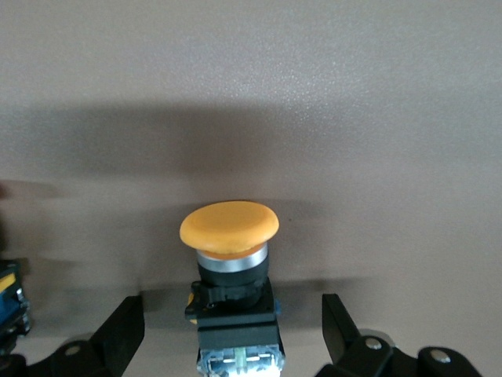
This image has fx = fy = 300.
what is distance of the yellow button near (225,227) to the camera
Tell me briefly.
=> That's 0.119 metres.
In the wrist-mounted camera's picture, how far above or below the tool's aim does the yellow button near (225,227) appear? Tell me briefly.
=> Just 0.050 metres up.
